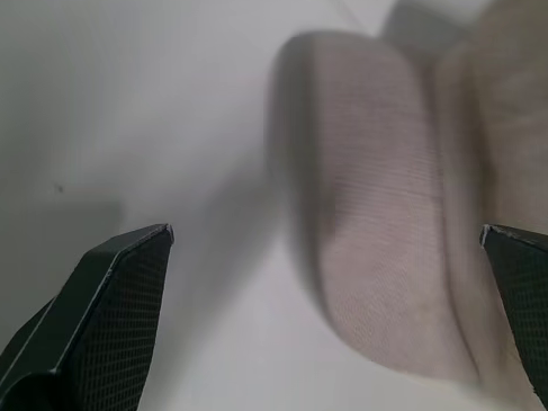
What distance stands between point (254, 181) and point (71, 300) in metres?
0.099

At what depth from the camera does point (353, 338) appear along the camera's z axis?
15.5 centimetres

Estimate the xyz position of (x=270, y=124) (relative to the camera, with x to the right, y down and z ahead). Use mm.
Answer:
(-1, -31, 172)

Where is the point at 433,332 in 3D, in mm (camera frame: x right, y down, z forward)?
(56, 45, 159)

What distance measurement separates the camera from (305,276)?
156 mm

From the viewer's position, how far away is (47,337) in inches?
2.35

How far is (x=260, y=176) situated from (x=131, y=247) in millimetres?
87

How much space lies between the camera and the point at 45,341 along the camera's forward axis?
0.059 m

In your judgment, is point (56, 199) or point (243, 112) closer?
point (56, 199)

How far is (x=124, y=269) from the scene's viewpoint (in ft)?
0.242

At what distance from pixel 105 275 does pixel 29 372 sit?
0.058ft

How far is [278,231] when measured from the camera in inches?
6.16

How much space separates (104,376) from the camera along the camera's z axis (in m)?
0.066

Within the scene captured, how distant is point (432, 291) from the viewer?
0.526 ft

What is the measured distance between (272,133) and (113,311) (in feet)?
0.373

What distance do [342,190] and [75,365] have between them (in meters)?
0.119

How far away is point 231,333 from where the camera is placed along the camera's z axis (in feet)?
0.444

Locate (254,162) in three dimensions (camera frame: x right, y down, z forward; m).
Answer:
(-0.007, -0.016, 0.162)
